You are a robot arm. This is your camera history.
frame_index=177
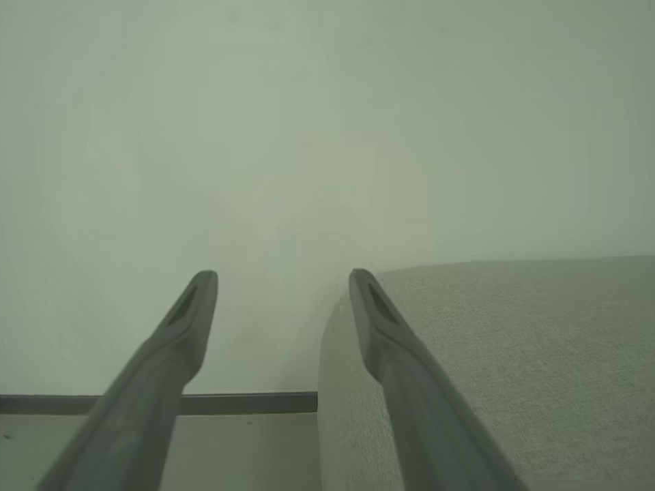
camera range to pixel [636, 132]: 17.4 inches
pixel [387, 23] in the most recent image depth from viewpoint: 15.1 inches
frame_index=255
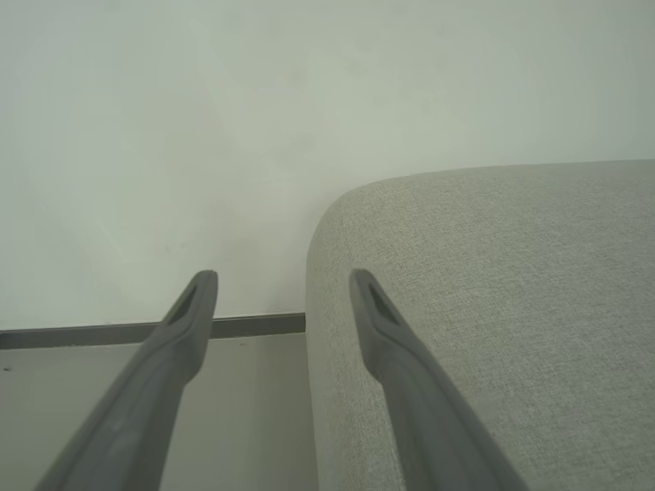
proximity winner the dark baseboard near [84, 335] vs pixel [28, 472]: pixel [28, 472]
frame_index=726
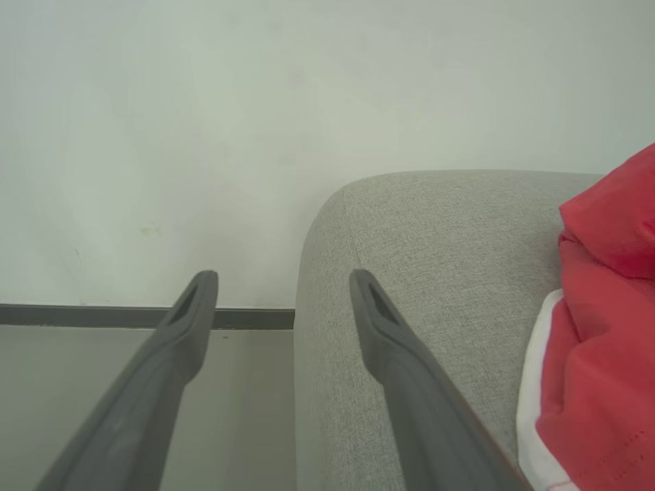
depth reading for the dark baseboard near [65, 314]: 22.0 inches
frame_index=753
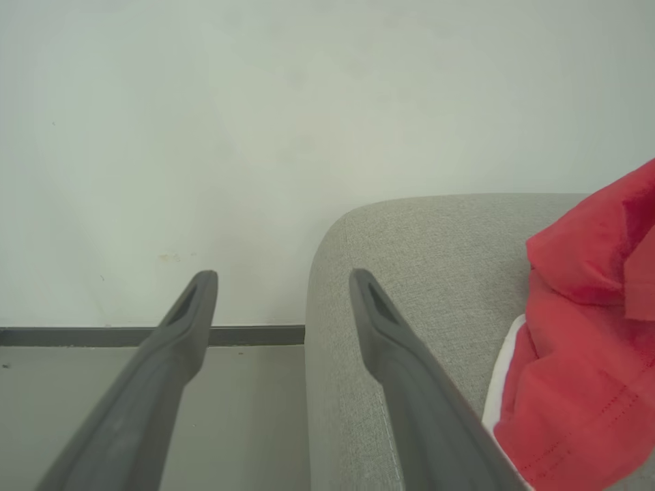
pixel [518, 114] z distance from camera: 18.1 inches
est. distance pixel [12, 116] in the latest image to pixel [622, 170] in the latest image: 33.6 inches
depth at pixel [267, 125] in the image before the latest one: 16.8 inches
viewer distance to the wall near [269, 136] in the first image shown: 16.6 inches
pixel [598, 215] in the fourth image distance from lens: 7.5 inches
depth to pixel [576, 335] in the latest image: 6.8 inches
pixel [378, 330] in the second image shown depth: 3.4 inches
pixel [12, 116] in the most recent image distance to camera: 16.1 inches
